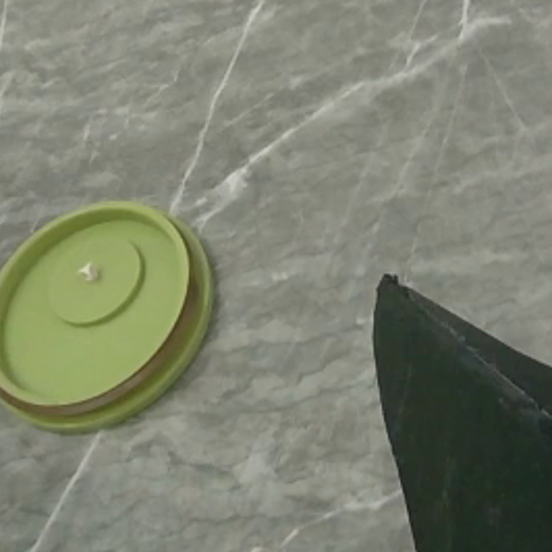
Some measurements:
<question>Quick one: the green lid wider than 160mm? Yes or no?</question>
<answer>No.</answer>
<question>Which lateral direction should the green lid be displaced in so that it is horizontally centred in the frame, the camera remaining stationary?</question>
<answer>Right.</answer>
